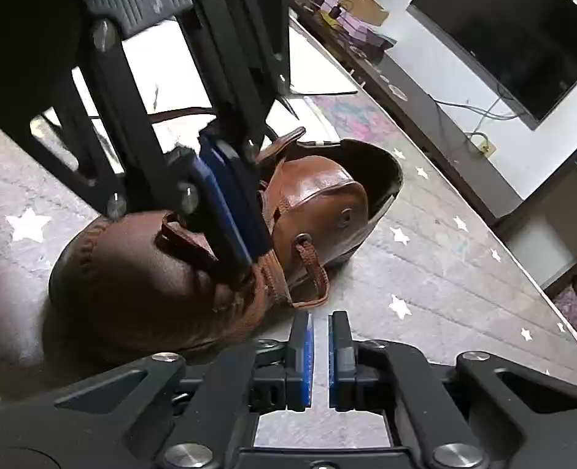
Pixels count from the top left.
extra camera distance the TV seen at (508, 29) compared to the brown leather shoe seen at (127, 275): 1.83 m
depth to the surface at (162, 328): 0.18 m
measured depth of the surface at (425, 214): 0.51 m
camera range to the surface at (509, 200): 2.01 m
